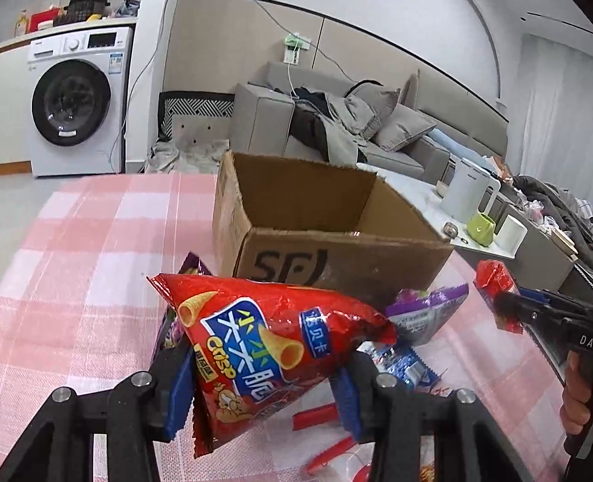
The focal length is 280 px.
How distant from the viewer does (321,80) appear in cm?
233.2

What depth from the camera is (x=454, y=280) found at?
1.593ft

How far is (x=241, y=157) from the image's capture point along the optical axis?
0.354m

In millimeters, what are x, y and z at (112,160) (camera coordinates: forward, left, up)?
(1558, 1231, 571)

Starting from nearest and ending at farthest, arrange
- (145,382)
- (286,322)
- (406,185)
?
1. (145,382)
2. (286,322)
3. (406,185)

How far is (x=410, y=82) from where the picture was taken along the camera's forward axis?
9.033 feet

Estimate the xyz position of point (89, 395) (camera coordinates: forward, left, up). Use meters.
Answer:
(0.059, 0.063, -0.048)

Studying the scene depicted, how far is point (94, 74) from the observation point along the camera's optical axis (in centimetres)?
111.7

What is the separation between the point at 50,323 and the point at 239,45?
268.6cm

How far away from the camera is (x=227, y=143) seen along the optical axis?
2.396m

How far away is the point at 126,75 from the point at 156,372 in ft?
6.309

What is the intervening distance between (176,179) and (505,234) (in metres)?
1.399

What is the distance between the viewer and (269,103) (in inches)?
58.39

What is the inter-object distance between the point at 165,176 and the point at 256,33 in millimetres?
2373

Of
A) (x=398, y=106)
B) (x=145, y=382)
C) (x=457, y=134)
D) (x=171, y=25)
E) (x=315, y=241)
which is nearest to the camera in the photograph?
(x=145, y=382)

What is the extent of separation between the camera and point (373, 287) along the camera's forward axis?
11.09 inches

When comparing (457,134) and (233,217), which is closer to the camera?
(233,217)

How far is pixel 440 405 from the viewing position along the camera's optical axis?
0.225 feet

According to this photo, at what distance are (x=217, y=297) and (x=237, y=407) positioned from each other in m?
0.041

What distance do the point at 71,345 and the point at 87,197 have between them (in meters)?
0.314

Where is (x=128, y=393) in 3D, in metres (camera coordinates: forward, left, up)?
(0.061, 0.047, -0.044)

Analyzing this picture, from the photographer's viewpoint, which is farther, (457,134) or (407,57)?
(457,134)

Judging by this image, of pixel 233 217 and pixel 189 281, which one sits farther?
pixel 233 217
